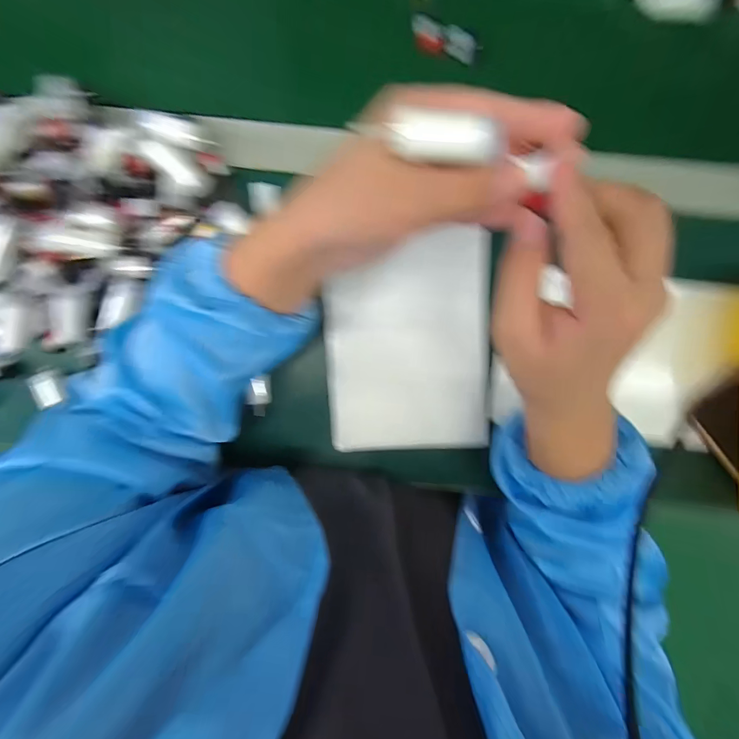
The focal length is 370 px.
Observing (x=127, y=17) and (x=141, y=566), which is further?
(x=127, y=17)

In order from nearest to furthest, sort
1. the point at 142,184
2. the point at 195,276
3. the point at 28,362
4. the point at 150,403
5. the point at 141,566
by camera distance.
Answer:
1. the point at 141,566
2. the point at 195,276
3. the point at 150,403
4. the point at 142,184
5. the point at 28,362

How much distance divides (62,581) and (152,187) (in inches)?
12.07

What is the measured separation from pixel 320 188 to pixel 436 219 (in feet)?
0.230

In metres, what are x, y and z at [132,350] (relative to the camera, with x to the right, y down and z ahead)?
(-0.164, -0.013, 0.255)

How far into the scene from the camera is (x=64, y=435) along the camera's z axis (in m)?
0.236

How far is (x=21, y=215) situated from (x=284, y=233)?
9.44 inches

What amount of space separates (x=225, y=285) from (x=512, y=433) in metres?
0.235

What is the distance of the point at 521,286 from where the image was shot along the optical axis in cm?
20.7

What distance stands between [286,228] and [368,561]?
0.208 m

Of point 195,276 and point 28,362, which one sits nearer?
point 195,276

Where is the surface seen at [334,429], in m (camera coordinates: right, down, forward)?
(-0.035, 0.061, 0.370)

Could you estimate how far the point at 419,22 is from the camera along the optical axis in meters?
0.325

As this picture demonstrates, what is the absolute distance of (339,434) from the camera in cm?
37.1

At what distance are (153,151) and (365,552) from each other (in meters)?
0.360

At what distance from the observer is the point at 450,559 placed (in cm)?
27.1

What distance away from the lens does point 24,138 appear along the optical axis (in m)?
0.305

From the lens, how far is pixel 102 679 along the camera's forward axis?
14.1 centimetres

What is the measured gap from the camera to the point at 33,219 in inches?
11.40

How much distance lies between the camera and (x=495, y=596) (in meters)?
0.250

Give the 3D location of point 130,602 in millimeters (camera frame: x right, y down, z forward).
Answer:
(-110, 107, 169)

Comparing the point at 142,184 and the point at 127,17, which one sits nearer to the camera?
the point at 142,184

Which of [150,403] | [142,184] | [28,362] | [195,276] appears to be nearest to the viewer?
[195,276]
